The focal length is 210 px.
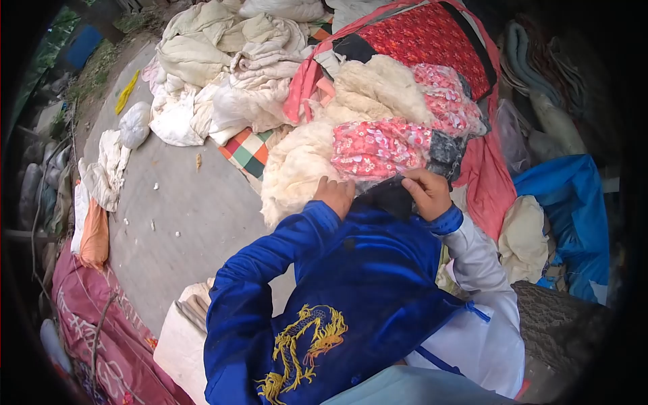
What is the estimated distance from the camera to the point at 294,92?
89.3 cm

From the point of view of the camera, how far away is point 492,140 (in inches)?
34.41

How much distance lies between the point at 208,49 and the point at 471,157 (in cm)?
176.8

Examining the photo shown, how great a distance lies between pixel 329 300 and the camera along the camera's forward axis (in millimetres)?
291

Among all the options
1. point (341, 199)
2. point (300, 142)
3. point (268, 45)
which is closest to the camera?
point (341, 199)

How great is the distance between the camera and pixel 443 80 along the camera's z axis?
498 millimetres

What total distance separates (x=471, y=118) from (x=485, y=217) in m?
0.595

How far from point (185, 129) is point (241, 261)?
1102 mm

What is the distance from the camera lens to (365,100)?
0.555 meters

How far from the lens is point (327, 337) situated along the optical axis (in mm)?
222

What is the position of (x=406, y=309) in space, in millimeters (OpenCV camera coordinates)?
(122, 166, 241)

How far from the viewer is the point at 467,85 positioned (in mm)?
520

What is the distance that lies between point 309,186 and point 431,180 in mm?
305

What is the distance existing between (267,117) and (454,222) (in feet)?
3.174

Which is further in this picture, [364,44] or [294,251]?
[364,44]

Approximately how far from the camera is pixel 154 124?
118.0 centimetres

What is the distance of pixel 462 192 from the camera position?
38.16 inches

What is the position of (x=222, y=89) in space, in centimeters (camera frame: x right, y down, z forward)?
(-50.2, -52.8, 88.9)

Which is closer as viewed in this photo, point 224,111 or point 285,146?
point 285,146

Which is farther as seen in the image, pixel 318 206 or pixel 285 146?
pixel 285 146

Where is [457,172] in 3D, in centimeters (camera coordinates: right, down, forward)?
(47.0, -6.7, 59.5)

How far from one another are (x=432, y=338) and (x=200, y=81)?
1573 mm

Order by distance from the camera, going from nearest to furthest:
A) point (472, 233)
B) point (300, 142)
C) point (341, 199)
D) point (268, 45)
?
point (472, 233) → point (341, 199) → point (300, 142) → point (268, 45)
